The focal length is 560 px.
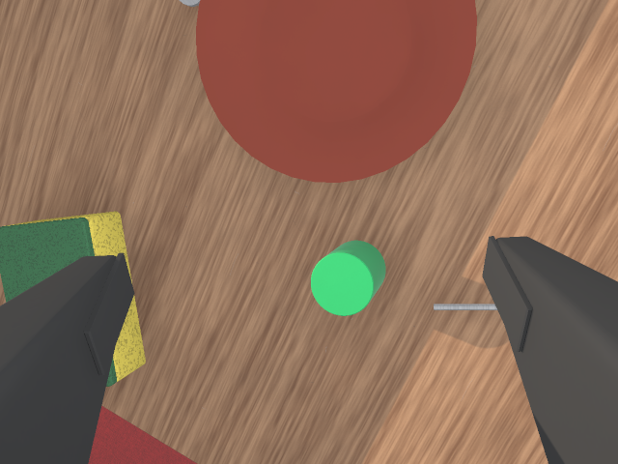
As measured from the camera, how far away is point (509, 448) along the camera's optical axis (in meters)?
0.346

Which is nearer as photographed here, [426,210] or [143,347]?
[426,210]

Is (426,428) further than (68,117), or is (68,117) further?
(68,117)

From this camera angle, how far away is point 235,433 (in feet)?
1.322

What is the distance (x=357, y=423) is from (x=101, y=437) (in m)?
1.382

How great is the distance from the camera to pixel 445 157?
13.03 inches

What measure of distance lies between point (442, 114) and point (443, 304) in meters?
0.116

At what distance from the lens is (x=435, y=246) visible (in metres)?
0.341

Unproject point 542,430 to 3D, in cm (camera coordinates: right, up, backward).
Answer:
(3.7, -3.1, -8.6)

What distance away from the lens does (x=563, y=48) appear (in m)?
0.303

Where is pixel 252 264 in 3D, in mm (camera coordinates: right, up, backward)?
(-38, -22, -379)

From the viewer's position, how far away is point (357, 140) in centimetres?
33.4

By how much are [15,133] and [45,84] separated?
0.147ft

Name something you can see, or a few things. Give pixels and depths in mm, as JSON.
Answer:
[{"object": "plate", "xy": [334, 78], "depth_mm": 339}, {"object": "cylinder", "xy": [348, 277], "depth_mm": 315}]

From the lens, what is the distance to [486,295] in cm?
33.6

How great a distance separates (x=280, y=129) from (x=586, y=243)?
7.64 inches

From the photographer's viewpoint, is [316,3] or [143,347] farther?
[143,347]

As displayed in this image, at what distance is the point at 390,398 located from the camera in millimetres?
364
